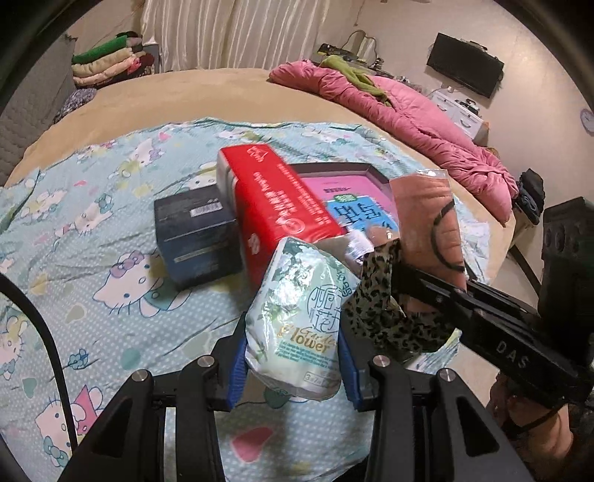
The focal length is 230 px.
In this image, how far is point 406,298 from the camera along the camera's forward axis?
0.465 feet

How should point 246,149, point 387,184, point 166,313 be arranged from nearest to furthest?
point 166,313 < point 246,149 < point 387,184

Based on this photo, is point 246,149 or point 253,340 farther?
point 246,149

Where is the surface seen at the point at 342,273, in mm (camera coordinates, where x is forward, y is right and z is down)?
(124, 26, 8)

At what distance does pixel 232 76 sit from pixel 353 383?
1.433 meters

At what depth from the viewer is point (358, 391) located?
6.7 cm

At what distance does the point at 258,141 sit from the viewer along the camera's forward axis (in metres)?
0.440

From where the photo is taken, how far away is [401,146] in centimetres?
67.7

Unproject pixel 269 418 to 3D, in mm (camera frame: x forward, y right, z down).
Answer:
(154, -21, 130)

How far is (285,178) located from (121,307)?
214mm

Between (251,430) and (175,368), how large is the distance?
84 mm

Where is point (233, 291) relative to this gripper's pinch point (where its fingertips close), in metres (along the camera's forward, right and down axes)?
(0.097, -0.063, -0.002)

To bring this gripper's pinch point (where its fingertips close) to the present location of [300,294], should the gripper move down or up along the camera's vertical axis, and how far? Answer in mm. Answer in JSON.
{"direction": "up", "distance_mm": 18}

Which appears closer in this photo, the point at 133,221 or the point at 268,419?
the point at 268,419

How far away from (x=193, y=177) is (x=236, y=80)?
949 mm

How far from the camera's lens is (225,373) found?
0.241 ft

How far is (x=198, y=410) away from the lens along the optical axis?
5.3cm

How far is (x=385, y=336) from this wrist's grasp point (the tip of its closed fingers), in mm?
69

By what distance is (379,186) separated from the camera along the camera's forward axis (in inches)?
16.19

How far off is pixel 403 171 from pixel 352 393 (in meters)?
0.564

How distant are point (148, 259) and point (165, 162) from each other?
220mm

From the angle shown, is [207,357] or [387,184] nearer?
[207,357]

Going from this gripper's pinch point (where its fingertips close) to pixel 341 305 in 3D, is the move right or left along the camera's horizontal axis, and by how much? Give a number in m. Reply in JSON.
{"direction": "right", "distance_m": 0.024}

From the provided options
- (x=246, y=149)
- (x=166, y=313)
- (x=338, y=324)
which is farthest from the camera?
(x=246, y=149)

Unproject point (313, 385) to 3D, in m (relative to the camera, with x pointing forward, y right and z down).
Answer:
(0.091, 0.008, 0.056)

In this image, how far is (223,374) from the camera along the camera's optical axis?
0.073 meters

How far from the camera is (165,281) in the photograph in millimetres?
215
